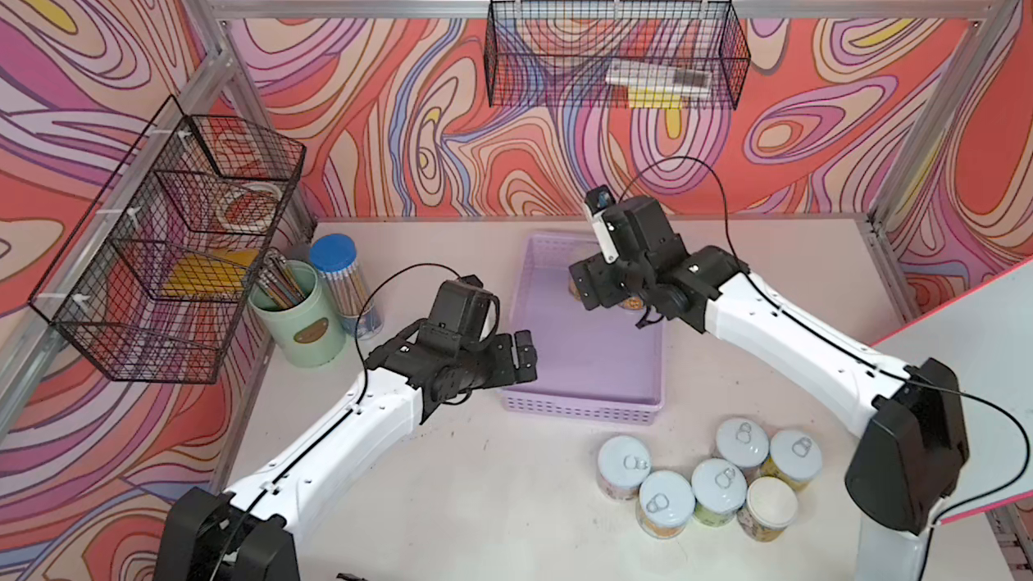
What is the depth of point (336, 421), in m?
0.512
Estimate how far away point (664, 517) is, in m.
0.810
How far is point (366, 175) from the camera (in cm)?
118.3
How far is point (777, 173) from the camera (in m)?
1.189
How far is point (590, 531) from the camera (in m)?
0.846
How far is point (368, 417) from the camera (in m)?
0.526
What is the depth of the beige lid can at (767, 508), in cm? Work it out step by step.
True span ≈ 8.8 cm
Edges: (752, 538), (782, 478)
Apparent span = √((782 − 752)² + (538 − 478)²) = 67 px
Focal length ≈ 600 px
Distance from the camera = focal length × true span / apparent span = 600 × 8.8 / 67 = 78.8 cm
